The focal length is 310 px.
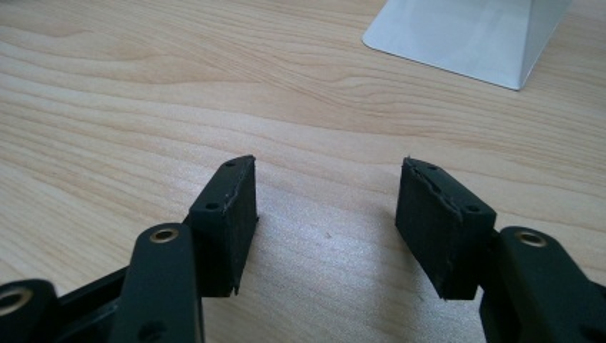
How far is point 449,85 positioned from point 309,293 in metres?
0.122

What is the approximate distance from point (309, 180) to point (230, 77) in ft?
0.233

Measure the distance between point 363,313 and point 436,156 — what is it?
0.070 m

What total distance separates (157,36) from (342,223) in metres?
0.147

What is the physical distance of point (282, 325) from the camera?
88 millimetres

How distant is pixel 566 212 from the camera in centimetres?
11.2

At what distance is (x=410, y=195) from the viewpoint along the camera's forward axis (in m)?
0.085

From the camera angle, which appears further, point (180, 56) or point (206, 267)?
point (180, 56)

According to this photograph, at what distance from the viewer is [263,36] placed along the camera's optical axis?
17.4 centimetres

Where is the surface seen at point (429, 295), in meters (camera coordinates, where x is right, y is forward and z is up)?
(0.039, 0.094, -0.038)

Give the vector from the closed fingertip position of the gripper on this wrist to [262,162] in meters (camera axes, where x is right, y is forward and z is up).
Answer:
(-0.025, 0.010, 0.010)

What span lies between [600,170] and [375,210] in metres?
0.096

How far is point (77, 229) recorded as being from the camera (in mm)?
104

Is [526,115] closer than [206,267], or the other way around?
[206,267]

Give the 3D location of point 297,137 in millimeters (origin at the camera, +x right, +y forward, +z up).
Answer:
(-2, 130, 14)

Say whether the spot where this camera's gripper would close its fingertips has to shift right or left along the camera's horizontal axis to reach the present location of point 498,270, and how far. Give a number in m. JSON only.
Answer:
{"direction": "right", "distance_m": 0.031}

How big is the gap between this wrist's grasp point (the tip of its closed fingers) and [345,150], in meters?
0.022

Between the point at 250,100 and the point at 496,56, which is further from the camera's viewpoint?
the point at 496,56

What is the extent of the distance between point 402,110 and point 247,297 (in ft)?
0.336

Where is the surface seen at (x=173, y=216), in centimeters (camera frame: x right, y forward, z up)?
(-4.5, 10.8, -1.6)

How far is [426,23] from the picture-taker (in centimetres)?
18.6

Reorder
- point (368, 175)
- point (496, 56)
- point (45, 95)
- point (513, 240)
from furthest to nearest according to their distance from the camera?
point (496, 56) → point (45, 95) → point (368, 175) → point (513, 240)

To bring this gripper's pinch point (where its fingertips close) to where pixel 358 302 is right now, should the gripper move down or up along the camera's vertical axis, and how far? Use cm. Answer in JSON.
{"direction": "down", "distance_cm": 3.3}

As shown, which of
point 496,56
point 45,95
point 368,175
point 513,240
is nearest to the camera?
point 513,240

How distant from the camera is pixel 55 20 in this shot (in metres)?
0.179

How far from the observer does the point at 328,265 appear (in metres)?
0.099

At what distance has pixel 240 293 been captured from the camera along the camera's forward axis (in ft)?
0.305
